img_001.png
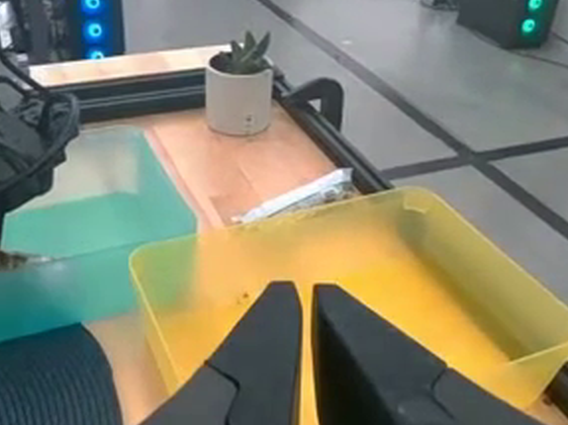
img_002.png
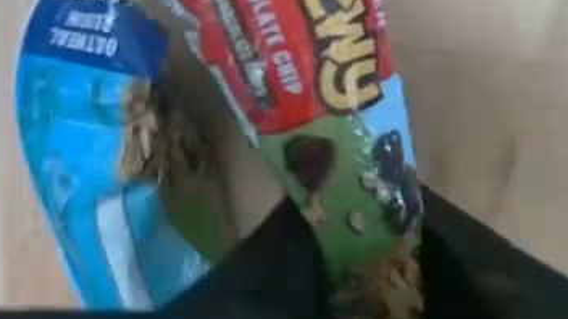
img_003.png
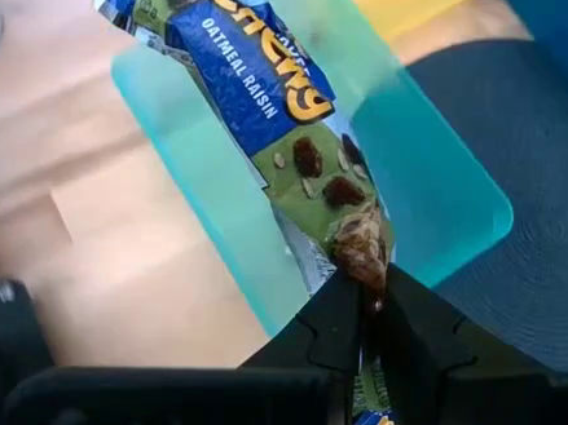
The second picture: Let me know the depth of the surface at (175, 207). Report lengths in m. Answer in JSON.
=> {"value_m": 0.10}
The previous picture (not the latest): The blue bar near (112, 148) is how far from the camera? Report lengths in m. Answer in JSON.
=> {"value_m": 0.09}
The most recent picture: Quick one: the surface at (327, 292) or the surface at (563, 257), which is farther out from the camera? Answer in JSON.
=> {"value": "surface at (563, 257)"}
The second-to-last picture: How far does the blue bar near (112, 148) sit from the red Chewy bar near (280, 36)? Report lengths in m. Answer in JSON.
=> {"value_m": 0.04}
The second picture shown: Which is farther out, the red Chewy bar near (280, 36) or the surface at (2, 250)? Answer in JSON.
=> {"value": "surface at (2, 250)"}
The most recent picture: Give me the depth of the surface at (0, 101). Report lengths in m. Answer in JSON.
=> {"value_m": 0.36}
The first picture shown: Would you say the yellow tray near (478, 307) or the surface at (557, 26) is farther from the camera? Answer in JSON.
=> {"value": "surface at (557, 26)"}
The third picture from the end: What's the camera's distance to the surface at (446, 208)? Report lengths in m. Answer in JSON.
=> {"value_m": 0.52}
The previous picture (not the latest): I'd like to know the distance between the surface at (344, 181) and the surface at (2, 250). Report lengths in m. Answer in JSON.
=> {"value_m": 0.11}
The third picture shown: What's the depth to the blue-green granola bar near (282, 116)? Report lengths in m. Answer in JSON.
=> {"value_m": 0.09}
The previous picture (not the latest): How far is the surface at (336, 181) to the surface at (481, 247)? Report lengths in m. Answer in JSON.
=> {"value_m": 0.02}
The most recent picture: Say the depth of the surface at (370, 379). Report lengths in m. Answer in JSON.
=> {"value_m": 0.09}
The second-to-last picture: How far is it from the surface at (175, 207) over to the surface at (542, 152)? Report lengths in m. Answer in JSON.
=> {"value_m": 0.08}
